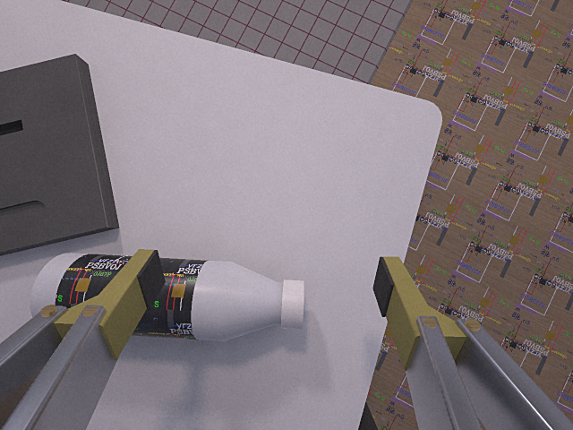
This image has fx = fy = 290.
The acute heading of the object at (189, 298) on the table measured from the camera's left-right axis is 3°.
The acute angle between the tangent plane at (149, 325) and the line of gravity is 59°.
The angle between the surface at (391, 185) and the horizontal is 0°.
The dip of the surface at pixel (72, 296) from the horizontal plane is 6°.
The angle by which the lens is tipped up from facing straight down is 4°.
